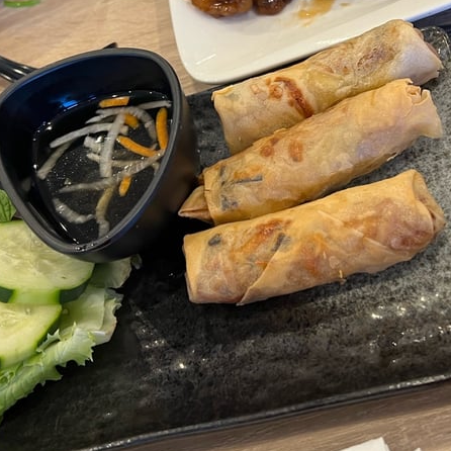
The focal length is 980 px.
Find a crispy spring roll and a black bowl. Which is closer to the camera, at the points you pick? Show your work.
Crispy spring roll: at (312, 243), depth ≈ 35.9 cm
Black bowl: at (68, 107), depth ≈ 41.3 cm
Depths: 35.9 < 41.3
Closer: crispy spring roll
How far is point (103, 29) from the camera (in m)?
0.511
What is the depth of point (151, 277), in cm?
39.0
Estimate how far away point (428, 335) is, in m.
0.347
